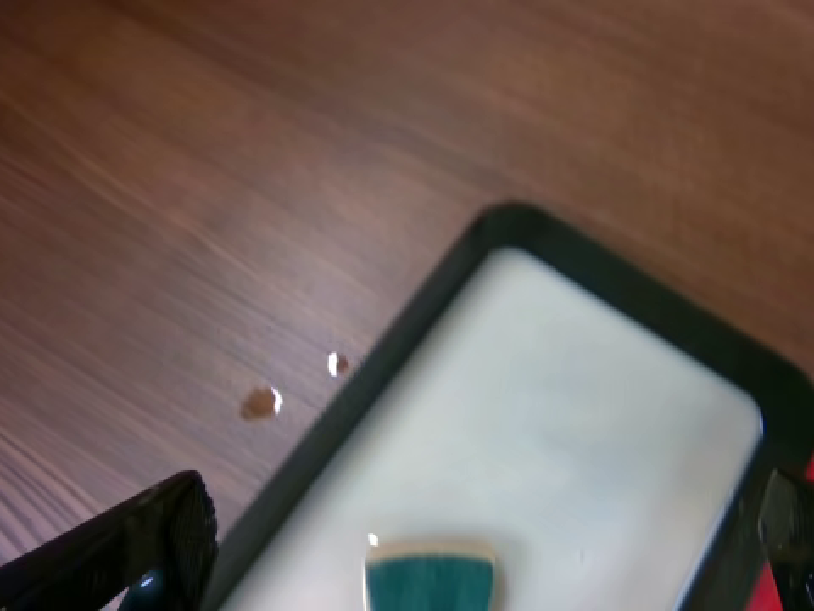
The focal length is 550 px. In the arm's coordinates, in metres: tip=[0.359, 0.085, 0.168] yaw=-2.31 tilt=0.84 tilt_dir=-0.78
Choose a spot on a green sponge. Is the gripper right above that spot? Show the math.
Green sponge: pixel (423, 576)
Where the gripper would land: (468, 518)
Gap right in the picture ≈ -0.020 m
Gap up in the picture ≈ -0.025 m
Picture right, in the arm's axes = (cos(yaw), sin(yaw)) = (cos(-2.31), sin(-2.31)) = (-0.674, -0.739)
Picture up, in the arm's axes = (-sin(yaw), cos(yaw)) = (0.739, -0.674)
Move = gap right × picture right + gap up × picture up = -0.020 × (-0.674, -0.739) + (-0.025) × (0.739, -0.674) = (-0.005, 0.032) m
Goal = tip + move = (0.359, 0.085) + (-0.005, 0.032) = (0.354, 0.117) m
Distance to move = √((-0.005)² + 0.032²) = 0.032 m
Lined up (within 0.02 m)? 0.032 ≥ 0.02, so no
